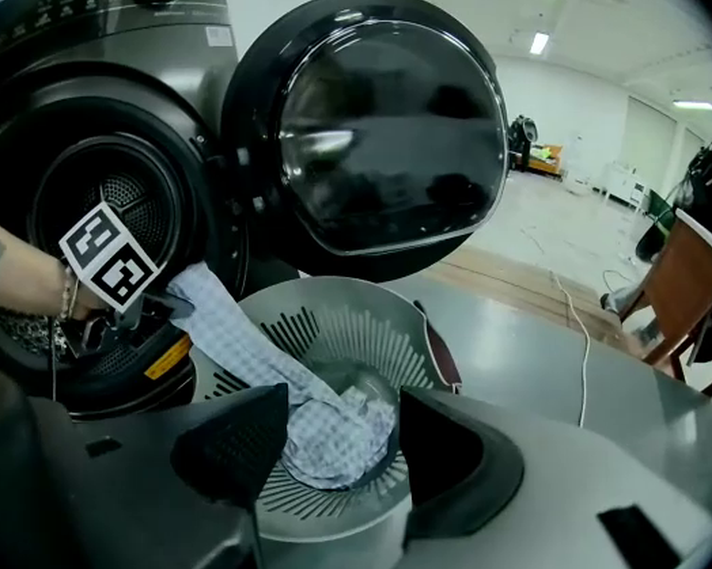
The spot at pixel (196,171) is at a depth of 8 inches.
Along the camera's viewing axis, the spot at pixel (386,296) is 12 inches out.
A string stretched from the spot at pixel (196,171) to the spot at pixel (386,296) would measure 13 inches.
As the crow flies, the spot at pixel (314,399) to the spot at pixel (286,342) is 5 inches.
